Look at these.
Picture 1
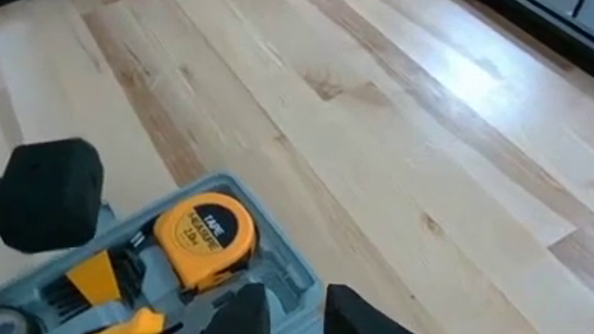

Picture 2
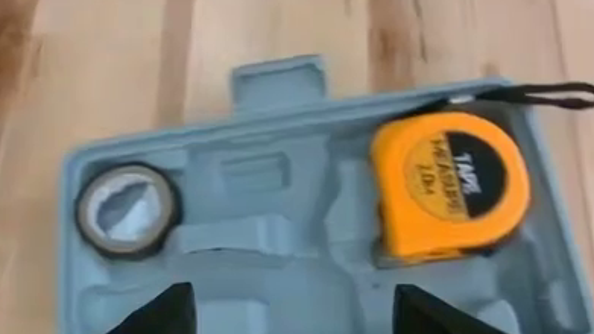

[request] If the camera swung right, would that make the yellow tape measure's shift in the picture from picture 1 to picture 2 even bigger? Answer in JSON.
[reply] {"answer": "no"}
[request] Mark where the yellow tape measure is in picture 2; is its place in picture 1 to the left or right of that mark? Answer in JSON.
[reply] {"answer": "left"}
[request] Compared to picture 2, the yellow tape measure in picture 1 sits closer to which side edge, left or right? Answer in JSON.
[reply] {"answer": "left"}
